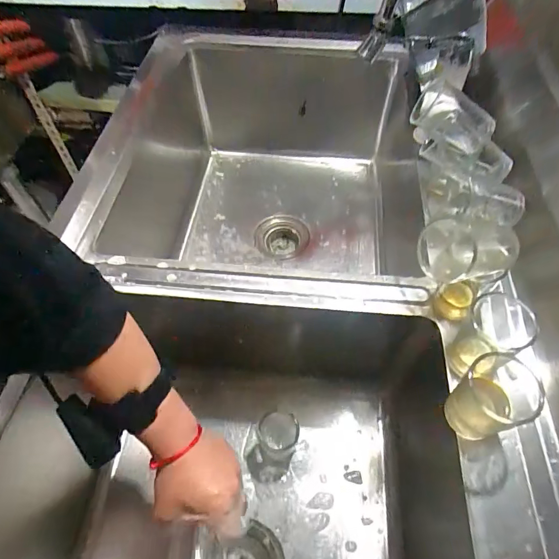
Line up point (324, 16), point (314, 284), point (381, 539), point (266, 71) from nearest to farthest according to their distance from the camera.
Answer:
1. point (314, 284)
2. point (381, 539)
3. point (324, 16)
4. point (266, 71)

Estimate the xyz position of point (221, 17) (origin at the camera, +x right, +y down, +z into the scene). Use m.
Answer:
(-0.117, -0.528, 0.779)

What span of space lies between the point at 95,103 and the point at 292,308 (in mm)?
857

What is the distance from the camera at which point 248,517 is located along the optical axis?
543mm

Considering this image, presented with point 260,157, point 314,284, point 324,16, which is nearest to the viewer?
point 314,284

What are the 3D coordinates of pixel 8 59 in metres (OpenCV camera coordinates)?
(-0.585, -0.475, 0.855)

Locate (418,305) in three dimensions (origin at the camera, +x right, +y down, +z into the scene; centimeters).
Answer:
(15.7, 2.8, 43.8)

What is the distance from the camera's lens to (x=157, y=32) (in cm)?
78.5

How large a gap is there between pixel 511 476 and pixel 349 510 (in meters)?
0.27

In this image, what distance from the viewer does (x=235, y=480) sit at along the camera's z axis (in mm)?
404

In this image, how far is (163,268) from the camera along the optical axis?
47.1cm

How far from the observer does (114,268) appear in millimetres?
471

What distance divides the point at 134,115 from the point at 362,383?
85.3 cm

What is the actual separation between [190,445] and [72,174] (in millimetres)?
1017

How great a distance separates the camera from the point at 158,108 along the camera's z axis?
94.9 cm

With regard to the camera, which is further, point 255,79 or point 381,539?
point 255,79

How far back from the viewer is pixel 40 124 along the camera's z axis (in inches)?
40.40

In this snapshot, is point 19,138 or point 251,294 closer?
point 251,294

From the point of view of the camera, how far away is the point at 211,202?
0.86 meters

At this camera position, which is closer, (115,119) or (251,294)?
(251,294)

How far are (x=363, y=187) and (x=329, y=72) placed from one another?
0.25 metres

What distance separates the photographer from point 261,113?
950mm

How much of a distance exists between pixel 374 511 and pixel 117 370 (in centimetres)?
40.2
